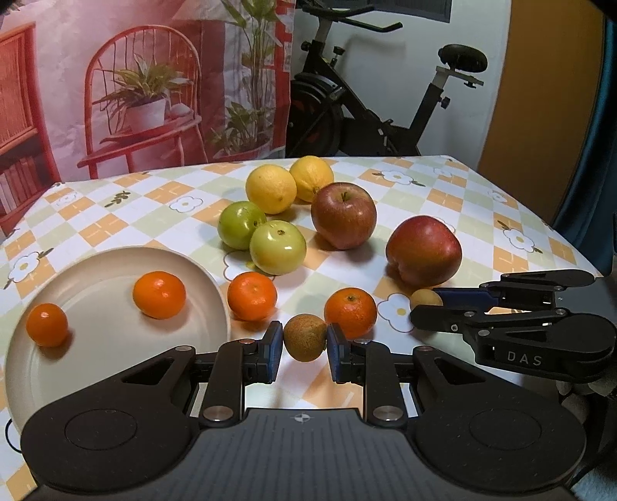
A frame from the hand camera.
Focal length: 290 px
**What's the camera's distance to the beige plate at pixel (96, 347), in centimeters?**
17.5 cm

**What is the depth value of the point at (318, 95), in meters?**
1.212 m

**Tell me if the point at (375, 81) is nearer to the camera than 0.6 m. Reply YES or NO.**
NO

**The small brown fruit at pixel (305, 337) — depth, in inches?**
5.8 in

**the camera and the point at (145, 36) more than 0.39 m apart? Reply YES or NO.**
YES

